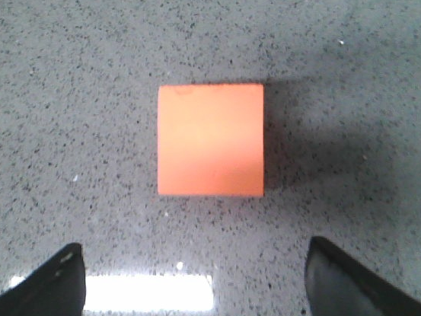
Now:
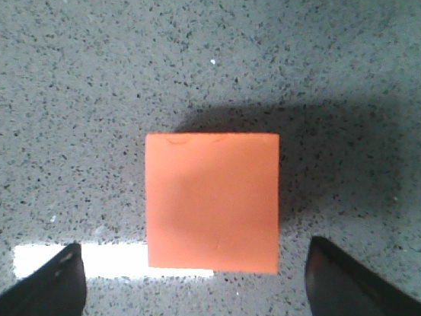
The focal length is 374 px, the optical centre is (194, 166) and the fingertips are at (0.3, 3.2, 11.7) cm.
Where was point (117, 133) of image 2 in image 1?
[132, 105]
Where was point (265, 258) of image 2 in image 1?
[253, 183]
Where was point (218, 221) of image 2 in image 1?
[215, 154]
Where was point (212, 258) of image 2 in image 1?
[210, 183]
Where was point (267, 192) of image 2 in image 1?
[254, 129]
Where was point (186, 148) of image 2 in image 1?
[190, 97]
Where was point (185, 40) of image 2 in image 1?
[189, 30]
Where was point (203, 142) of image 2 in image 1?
[204, 92]
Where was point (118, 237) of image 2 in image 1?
[131, 193]
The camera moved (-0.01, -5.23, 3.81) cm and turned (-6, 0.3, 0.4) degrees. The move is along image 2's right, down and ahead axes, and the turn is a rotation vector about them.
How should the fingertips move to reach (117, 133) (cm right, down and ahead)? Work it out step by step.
Same point in image 1: (132, 105)
Lens distortion: small
Corrected for the turn = (132, 105) rotated by (6, -0.3, -0.4) degrees = (128, 64)
Shift in y = 64 − 133 = -69 px
Pixels from centre = 64 − 166 = -102 px
Depth = (focal length × move down − pixels from centre × move ahead) ÷ shift = (374 × (-5.23) − (-102) × 3.81) ÷ (-69) = (-1956.02 − (-388.62)) ÷ (-69) = -1567.4 ÷ (-69) = 22.7 cm
Right of the camera = (x − centre x) × depth ÷ focal length = (117 − 194) × 22.7 ÷ 374 = -4.7 cm
Down from the camera = (y − centre y) × depth ÷ focal length = (133 − 166) × 22.7 ÷ 374 = -2.0 cm
From the fingertips = (right, down, depth) − fingertips = (-4.7, -2.0, 22.7) − (0.3, 3.2, 11.7) = (-5.0, -5.2, 11.0) cm
Between the fingers? no
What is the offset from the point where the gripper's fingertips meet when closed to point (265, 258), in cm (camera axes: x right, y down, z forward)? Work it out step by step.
Same point in image 1: (253, 183)
Lens distortion: small
Corrected for the turn = (253, 183) rotated by (6, -0.3, -0.4) degrees = (251, 143)
Shift in y = 143 − 258 = -115 px
Pixels from centre = 143 − 166 = -23 px
Depth = (focal length × move down − pixels from centre × move ahead) ÷ shift = (374 × (-5.23) − (-23) × 3.81) ÷ (-115) = (-1956.02 − (-87.63)) ÷ (-115) = -1868.39 ÷ (-115) = 16.2 cm
Right of the camera = (x − centre x) × depth ÷ focal length = (265 − 194) × 16.2 ÷ 374 = 3.1 cm
Down from the camera = (y − centre y) × depth ÷ focal length = (258 − 166) × 16.2 ÷ 374 = 4.0 cm
From the fingertips = (right, down, depth) − fingertips = (3.1, 4.0, 16.2) − (0.3, 3.2, 11.7) = (2.8, 0.8, 4.5) cm
Between the fingers? no
